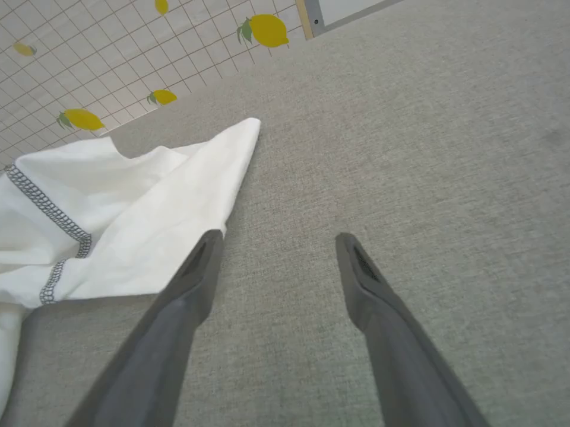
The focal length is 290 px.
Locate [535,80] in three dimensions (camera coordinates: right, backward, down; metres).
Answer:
(0.144, -0.170, -0.076)

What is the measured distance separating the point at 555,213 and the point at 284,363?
0.133m

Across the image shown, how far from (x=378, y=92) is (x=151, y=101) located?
0.795m

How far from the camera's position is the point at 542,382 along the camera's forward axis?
10.2 centimetres

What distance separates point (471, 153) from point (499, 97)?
4.6 cm

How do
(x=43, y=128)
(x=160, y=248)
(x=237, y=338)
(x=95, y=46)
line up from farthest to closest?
(x=43, y=128), (x=95, y=46), (x=160, y=248), (x=237, y=338)

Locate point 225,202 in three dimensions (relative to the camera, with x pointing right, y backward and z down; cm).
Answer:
(-3.5, -17.2, -0.6)

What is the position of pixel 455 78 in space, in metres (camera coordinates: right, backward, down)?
(0.108, -0.189, -0.086)

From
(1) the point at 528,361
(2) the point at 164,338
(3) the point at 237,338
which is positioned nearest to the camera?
(2) the point at 164,338

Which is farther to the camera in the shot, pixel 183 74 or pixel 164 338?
pixel 183 74

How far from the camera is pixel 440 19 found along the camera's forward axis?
23.6 cm

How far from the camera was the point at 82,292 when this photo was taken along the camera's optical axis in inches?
6.31

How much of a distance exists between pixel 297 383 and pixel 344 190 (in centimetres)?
9.7

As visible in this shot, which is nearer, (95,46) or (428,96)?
(428,96)

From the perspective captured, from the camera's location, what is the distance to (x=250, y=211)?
0.574ft

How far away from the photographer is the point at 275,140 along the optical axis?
20.6 cm

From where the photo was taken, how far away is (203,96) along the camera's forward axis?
0.968 feet

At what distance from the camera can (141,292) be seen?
15.7 cm

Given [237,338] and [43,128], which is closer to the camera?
[237,338]

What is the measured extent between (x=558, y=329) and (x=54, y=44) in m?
0.974

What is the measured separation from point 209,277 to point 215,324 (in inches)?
2.54

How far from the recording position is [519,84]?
0.562ft

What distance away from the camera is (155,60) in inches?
28.83
